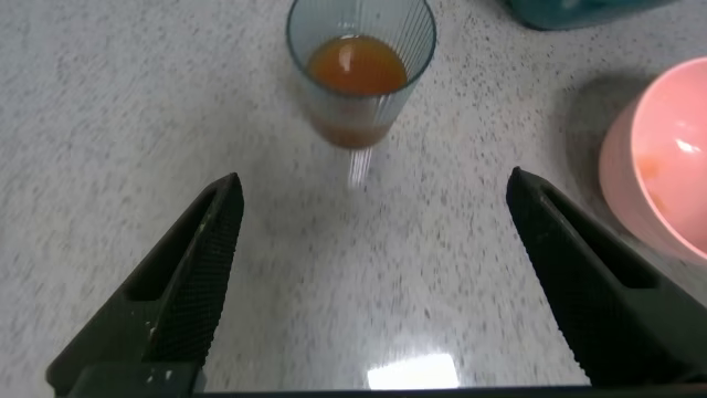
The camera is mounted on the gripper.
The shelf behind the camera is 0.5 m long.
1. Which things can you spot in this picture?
A clear cup, a pink cup, part of a teal object and two black gripper fingers
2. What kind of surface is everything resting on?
It's a shiny, light grey speckled surface.
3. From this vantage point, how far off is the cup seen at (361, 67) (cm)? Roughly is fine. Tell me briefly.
The depth of the cup seen at (361, 67) is 24 centimetres.
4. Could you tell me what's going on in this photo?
A gripper with two dark fingers is open above a speckled surface, facing a ribbed clear cup with some orange-brown liquid in it, with a pink container off to the right.
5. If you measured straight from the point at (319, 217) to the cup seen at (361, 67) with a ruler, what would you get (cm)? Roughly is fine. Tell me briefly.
The distance of the point at (319, 217) from the cup seen at (361, 67) is about 12 centimetres.
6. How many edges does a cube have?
Twelve edges
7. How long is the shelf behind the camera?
The shelf is 0.5 m long.
